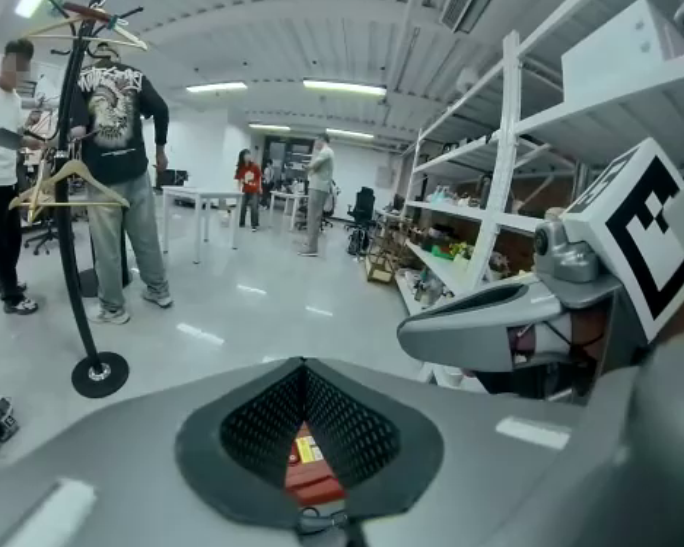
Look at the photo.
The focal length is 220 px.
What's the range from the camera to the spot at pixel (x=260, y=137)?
I'd estimate 4.88 meters.

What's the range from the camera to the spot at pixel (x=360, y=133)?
I'd estimate 4.89 meters.

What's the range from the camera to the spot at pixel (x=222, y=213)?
I'd estimate 3.68 meters.

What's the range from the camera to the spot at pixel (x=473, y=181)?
I'd estimate 2.24 meters.

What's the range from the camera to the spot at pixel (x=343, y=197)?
I'd estimate 5.57 meters.

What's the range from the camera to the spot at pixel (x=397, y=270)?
I'd estimate 2.71 meters.

